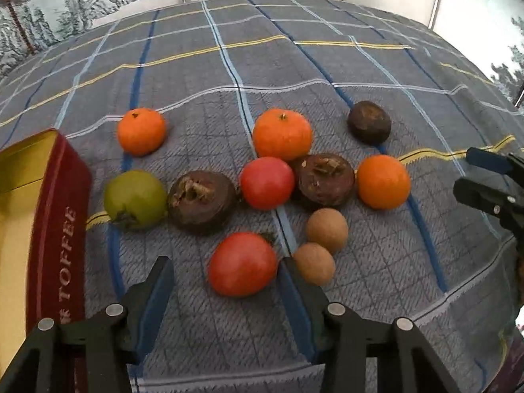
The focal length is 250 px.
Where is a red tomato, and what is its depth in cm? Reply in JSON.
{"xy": [242, 264], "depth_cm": 10.6}
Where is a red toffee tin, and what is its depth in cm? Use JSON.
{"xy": [61, 216], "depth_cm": 12.4}
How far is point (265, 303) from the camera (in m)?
0.119
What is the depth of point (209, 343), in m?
0.111
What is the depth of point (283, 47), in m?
0.260
